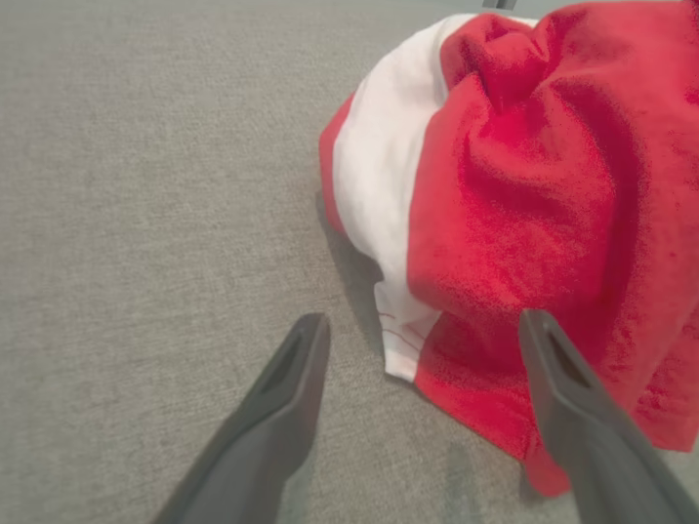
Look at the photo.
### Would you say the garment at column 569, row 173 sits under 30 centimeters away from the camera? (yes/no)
Yes

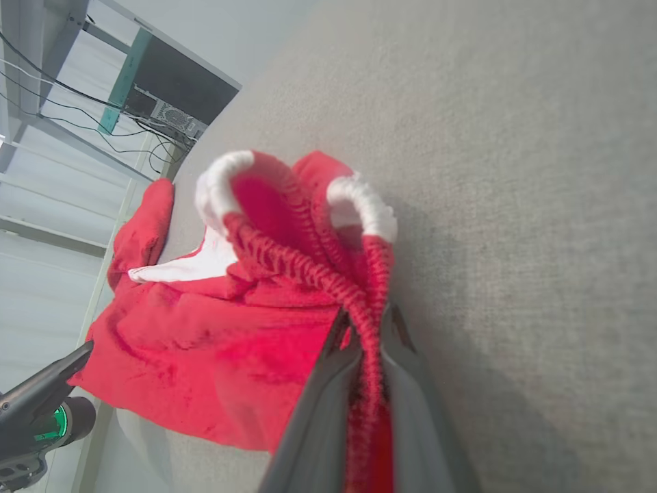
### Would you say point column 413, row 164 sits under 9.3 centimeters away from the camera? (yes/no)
No

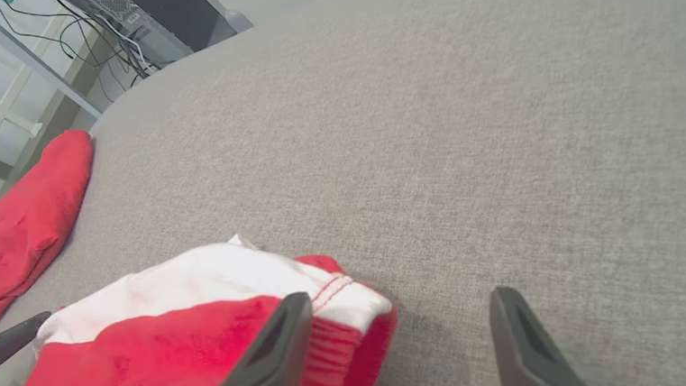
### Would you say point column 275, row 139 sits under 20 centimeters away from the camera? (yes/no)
No

